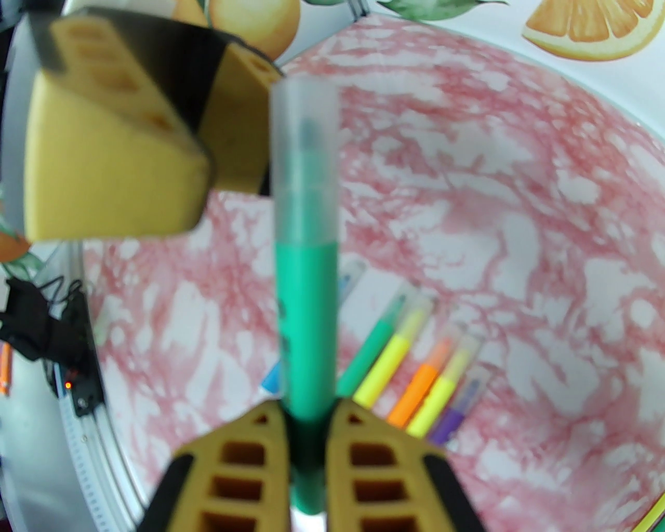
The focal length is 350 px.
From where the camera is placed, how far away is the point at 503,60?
363mm

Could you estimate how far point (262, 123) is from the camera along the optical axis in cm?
10.5

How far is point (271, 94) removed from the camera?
0.225ft

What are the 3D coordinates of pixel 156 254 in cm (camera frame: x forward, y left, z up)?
(41.7, 20.1, -0.4)

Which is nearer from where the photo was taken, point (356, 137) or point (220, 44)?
point (220, 44)

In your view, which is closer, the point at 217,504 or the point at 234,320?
the point at 217,504

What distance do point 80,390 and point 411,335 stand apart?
410mm

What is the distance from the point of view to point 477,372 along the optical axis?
0.700 feet

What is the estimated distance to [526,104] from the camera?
1.031 ft

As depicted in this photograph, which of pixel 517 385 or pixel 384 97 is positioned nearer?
pixel 517 385

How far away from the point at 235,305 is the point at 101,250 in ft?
1.037

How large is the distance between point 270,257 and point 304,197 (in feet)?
0.904

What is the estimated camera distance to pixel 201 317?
33.7 cm

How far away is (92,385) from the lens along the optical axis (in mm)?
340

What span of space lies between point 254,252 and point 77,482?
0.405 m

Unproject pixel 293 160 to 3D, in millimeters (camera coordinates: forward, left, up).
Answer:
(68, 4, 18)

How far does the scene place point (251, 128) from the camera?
0.106 meters

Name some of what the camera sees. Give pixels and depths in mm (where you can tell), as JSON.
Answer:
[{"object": "clear cap", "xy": [304, 156]}, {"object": "green pen", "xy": [306, 322], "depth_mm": 75}]
